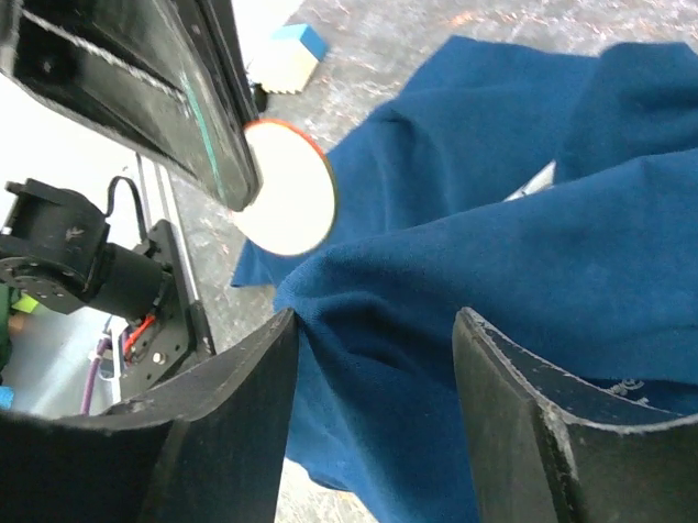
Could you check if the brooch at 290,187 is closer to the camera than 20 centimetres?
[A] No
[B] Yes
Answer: [B] Yes
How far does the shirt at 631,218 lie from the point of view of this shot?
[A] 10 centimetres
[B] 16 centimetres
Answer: [B] 16 centimetres
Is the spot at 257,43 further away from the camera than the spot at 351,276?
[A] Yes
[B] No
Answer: [A] Yes
